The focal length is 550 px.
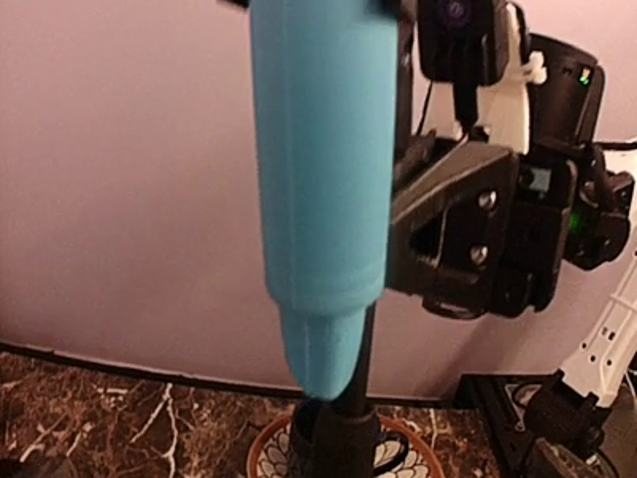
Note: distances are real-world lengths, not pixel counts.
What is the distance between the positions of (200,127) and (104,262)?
231mm

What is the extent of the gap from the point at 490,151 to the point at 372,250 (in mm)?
100

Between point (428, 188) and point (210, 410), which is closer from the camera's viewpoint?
point (428, 188)

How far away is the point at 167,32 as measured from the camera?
573mm

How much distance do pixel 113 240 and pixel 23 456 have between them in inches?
11.78

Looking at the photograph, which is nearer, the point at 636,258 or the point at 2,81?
the point at 636,258

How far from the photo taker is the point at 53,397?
59.9 cm

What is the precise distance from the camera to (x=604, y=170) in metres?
0.30

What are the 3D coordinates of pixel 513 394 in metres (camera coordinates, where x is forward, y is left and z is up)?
(0.734, -0.282, -0.226)

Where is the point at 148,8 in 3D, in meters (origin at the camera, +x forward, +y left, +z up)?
(0.561, 0.193, 0.261)

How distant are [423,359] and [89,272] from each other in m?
0.48

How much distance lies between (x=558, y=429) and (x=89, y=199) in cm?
61.0

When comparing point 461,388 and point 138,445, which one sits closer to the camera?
point 138,445

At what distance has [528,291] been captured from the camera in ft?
0.70

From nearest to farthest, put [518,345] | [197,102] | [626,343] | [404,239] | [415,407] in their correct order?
[404,239]
[626,343]
[197,102]
[415,407]
[518,345]

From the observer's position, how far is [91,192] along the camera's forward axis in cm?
65.0

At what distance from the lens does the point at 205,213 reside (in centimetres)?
66.2

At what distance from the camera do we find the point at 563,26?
0.57 m

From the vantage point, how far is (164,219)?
0.67m

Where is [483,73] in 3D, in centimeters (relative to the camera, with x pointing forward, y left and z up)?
(20.6, -6.7, 6.6)

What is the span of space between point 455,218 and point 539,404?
0.41 m

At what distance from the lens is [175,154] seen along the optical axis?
2.072 feet

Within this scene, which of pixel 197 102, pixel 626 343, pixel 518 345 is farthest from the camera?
pixel 518 345
